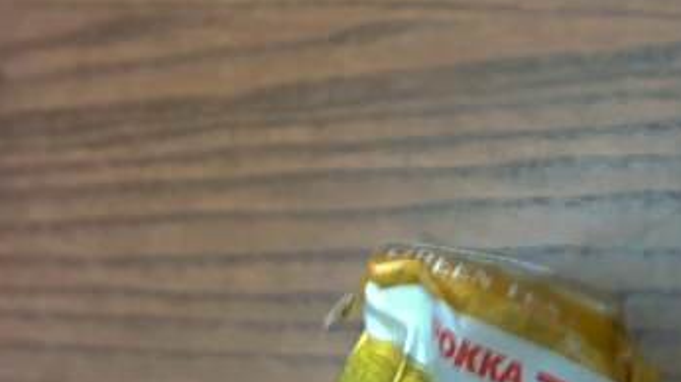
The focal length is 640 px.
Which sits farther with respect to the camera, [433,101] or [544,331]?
[433,101]

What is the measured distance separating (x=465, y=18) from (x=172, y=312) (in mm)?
100

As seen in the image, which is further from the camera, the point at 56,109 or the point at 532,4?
the point at 56,109

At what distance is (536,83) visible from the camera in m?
0.14

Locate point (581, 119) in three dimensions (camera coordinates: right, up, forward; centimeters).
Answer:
(5.5, 1.6, 13.8)

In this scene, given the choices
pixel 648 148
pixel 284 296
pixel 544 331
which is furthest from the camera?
pixel 284 296

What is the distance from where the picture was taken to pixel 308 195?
0.16 metres

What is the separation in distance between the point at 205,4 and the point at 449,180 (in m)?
0.08

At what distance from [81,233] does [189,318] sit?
39mm

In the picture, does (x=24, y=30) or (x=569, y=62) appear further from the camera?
(x=24, y=30)

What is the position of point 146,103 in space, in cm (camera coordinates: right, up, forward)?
(-5.0, 2.3, 17.9)

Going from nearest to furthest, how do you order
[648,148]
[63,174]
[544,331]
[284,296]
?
[544,331] < [648,148] < [284,296] < [63,174]

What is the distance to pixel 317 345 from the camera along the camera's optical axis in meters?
0.15

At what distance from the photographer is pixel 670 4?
137 millimetres

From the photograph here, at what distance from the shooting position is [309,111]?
0.531ft

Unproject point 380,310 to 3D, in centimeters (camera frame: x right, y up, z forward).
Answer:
(0.7, -2.0, 10.6)

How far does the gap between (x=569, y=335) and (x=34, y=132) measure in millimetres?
155

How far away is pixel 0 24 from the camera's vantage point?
20.2 centimetres

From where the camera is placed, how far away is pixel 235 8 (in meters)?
0.18

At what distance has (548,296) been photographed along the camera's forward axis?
0.329ft

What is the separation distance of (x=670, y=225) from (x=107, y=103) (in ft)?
0.48

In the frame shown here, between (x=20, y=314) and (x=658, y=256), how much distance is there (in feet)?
0.51

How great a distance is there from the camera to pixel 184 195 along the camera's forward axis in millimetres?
168
